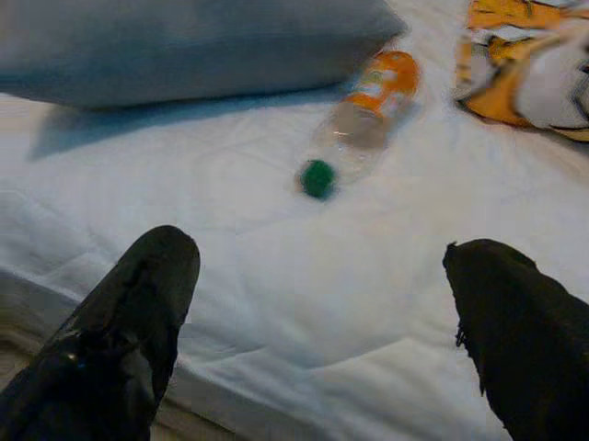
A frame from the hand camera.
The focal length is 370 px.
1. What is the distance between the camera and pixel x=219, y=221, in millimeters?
325 mm from the camera.
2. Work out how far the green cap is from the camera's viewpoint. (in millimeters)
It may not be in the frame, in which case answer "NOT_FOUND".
315 mm from the camera.
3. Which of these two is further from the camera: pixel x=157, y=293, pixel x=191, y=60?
Farther: pixel x=191, y=60
